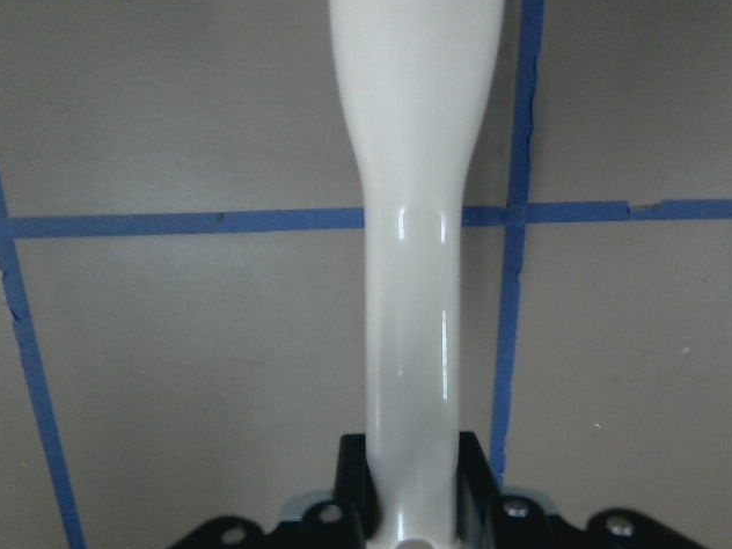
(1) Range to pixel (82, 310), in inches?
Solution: 10.2 inches, roughly.
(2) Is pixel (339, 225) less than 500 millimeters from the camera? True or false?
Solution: true
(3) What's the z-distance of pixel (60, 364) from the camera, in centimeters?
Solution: I'd say 26.8 centimeters.
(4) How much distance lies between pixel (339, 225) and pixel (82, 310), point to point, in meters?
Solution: approx 0.130 meters
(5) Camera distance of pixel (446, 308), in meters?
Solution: Estimated at 0.130 meters.
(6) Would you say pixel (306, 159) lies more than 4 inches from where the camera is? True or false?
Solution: true
